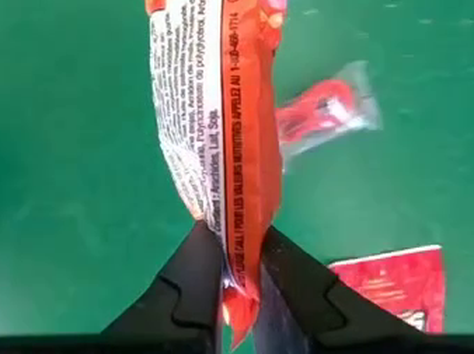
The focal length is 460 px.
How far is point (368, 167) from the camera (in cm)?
25.1
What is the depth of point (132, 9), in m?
0.223
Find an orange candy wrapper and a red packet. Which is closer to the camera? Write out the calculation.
Orange candy wrapper: pixel (215, 2), depth ~ 8.6 cm
Red packet: pixel (396, 277), depth ~ 26.7 cm
Compare the depths: 8.6 < 26.7
Closer to the camera: orange candy wrapper
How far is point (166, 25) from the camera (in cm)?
9.4
